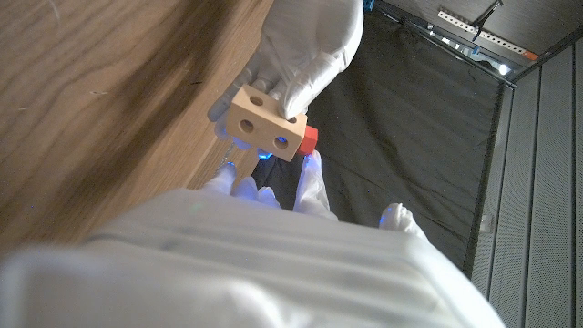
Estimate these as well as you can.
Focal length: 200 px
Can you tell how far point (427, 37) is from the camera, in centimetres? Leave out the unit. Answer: 96.0
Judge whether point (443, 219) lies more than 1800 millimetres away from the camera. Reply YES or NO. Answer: NO
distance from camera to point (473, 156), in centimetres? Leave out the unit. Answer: 82.3
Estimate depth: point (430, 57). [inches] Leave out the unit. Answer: 36.6
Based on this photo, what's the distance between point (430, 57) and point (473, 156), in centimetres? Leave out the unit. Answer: 44.9
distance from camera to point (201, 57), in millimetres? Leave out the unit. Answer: 256
